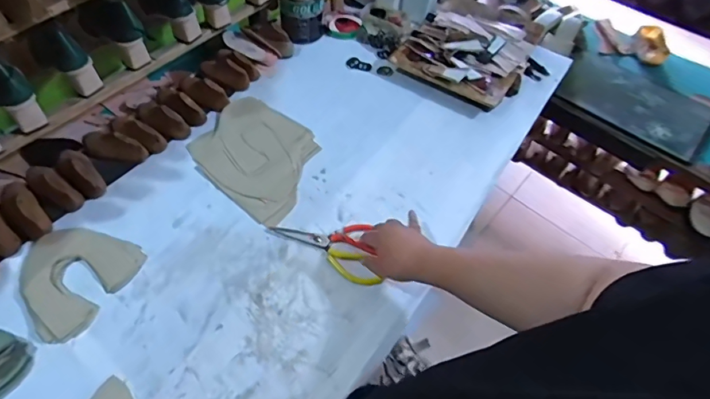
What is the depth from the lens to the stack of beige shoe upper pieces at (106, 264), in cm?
70.4
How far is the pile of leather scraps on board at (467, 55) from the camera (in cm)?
100.9
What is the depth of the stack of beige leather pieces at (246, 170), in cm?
86.9
